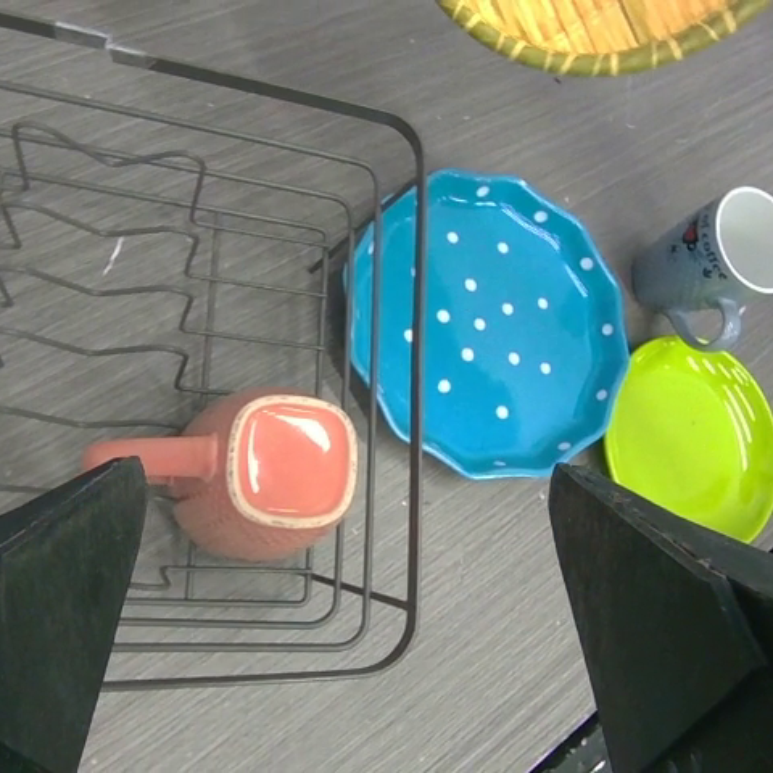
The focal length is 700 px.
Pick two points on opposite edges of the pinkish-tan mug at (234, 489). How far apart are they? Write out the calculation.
Real span ≈ 6.4 cm
Edge pixels: (205, 409), (259, 559)
Apparent span = √((259 − 205)² + (559 − 409)²) = 159 px
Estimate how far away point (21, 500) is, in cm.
34.3
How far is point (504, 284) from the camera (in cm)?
45.3
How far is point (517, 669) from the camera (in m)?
0.414
